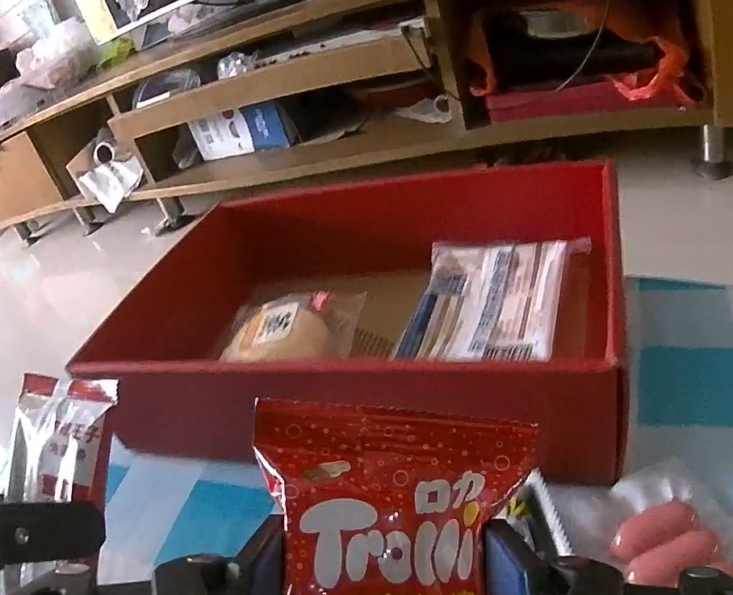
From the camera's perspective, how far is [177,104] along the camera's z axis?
106.9 centimetres

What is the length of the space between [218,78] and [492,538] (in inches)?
43.49

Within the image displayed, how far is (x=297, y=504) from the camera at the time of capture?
0.13 m

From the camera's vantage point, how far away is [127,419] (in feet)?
1.05

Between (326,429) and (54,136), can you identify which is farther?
(54,136)

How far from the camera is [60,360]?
109.8 centimetres

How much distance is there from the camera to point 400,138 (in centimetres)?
100.9

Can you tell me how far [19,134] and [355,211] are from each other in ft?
4.53

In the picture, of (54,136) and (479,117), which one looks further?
(54,136)

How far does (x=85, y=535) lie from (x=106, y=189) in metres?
1.31

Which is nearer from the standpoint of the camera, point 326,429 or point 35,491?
point 326,429

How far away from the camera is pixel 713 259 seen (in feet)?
2.36

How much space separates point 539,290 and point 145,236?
1.25 m

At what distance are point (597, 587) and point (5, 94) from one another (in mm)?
1669

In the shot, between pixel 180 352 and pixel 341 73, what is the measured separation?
0.66 m

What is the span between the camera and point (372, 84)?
111.8 cm

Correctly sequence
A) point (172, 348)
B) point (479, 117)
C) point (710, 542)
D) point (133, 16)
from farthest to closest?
point (133, 16) > point (479, 117) > point (172, 348) > point (710, 542)

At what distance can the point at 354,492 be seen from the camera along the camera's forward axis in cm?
13.2

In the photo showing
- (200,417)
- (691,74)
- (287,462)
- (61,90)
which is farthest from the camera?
(61,90)

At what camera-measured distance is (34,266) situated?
159.7cm

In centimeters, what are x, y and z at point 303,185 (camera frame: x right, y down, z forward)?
(-13.3, -23.8, 125.6)

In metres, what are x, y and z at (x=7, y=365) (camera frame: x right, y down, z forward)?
(-0.808, 0.124, 1.182)

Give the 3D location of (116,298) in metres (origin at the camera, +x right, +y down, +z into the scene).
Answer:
(-0.524, -0.011, 1.196)
